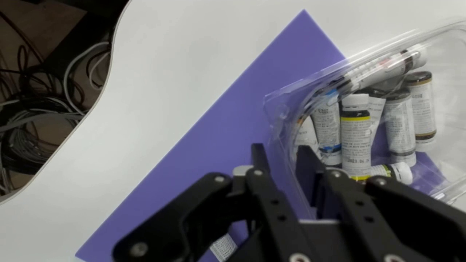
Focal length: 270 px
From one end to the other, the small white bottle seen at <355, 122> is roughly 77 mm.
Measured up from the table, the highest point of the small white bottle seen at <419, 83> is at 18 mm.
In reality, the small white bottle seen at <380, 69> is 22 mm wide.
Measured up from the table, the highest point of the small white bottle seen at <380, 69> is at 16 mm.
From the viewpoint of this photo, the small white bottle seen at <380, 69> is 251 mm away.
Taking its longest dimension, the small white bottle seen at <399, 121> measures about 73 mm.
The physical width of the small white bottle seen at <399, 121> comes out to 26 mm.
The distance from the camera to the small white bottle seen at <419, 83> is 257 mm.
